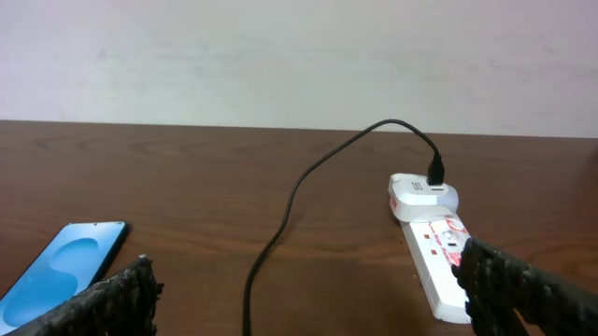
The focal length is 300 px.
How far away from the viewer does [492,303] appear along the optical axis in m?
0.072

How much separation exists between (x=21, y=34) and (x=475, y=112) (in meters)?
0.892

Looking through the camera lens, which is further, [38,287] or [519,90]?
[519,90]

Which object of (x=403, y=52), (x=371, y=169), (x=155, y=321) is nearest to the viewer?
(x=155, y=321)

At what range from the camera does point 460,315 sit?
84 mm

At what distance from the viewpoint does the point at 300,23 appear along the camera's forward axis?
53.3 centimetres

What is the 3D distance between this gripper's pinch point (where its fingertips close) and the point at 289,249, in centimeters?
25.1

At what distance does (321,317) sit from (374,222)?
0.488 feet

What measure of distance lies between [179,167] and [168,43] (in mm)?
249

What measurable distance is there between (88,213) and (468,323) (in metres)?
0.445

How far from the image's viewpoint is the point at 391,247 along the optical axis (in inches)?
13.42

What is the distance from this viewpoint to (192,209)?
0.401 m

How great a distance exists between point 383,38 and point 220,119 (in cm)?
35.5

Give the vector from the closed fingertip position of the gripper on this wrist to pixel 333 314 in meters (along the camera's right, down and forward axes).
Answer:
(0.033, 0.098, 0.176)

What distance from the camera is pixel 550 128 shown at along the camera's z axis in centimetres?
59.3

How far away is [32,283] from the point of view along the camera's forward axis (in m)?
0.289

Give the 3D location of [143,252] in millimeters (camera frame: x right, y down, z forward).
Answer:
(-169, 95, 335)

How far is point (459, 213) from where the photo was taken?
0.393 metres

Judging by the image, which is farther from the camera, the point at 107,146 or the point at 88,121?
the point at 88,121

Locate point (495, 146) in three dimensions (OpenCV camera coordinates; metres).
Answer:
(0.377, -0.039, 0.568)

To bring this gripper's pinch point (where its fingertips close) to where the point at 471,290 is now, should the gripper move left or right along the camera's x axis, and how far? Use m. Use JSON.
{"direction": "right", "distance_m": 0.047}

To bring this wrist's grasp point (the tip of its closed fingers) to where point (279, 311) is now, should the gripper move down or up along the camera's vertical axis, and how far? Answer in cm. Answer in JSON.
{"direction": "down", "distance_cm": 9.6}

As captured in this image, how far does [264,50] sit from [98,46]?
324 mm

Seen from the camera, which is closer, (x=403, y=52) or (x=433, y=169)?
(x=433, y=169)

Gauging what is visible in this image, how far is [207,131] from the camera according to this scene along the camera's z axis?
62.2 centimetres

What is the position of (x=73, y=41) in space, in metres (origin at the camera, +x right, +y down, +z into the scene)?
(-0.430, -0.241, 0.579)

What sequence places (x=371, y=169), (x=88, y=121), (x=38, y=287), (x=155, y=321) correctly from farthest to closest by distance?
(x=88, y=121) > (x=371, y=169) > (x=38, y=287) > (x=155, y=321)
